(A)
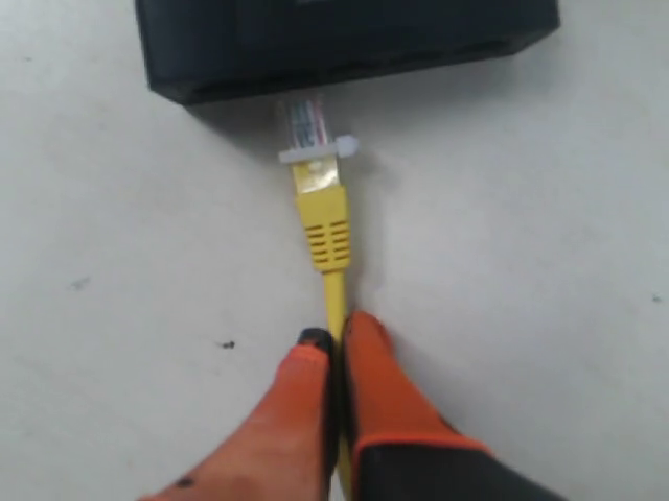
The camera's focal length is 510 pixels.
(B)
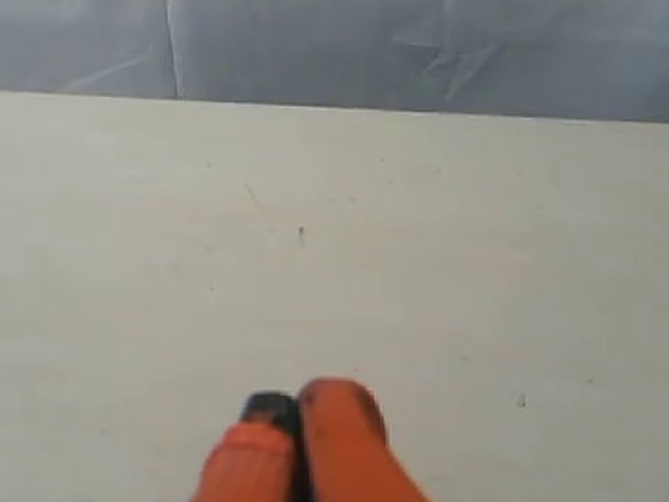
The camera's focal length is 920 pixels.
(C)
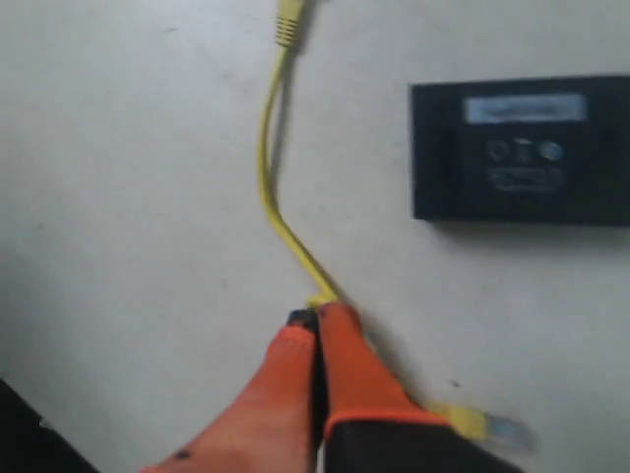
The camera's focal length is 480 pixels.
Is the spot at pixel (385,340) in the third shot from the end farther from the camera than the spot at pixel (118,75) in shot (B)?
No.
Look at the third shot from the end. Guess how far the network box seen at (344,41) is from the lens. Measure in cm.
10.3cm.
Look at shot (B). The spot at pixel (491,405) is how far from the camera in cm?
44.3cm.
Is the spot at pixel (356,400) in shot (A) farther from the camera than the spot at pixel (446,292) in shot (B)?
No.
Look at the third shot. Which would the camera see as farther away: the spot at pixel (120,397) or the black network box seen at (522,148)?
The spot at pixel (120,397).
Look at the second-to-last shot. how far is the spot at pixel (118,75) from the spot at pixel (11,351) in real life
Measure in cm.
43.1cm.
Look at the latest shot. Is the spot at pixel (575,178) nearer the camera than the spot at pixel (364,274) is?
Yes.
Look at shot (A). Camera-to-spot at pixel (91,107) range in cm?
12.4cm.
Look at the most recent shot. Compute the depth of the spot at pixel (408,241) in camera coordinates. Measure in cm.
22.0cm.
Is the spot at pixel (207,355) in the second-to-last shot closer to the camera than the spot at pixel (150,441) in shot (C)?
No.
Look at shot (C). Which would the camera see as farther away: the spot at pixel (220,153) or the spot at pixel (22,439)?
The spot at pixel (22,439).
